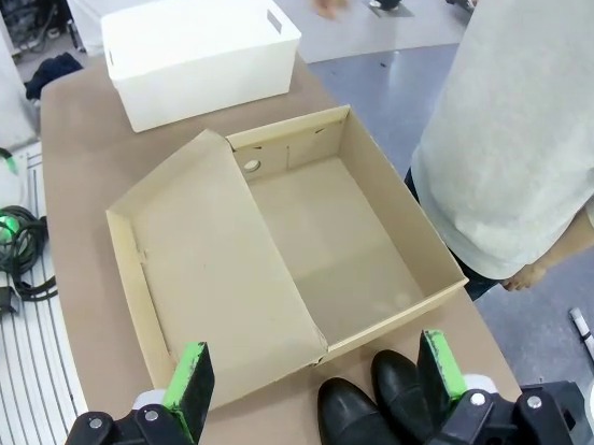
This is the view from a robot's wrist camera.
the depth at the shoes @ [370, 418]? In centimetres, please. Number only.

44.1

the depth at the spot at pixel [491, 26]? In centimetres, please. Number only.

46.9

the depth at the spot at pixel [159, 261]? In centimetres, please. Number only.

54.4

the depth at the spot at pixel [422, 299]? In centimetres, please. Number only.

57.8

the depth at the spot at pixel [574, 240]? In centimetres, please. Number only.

59.6

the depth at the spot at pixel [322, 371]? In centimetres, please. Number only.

51.2

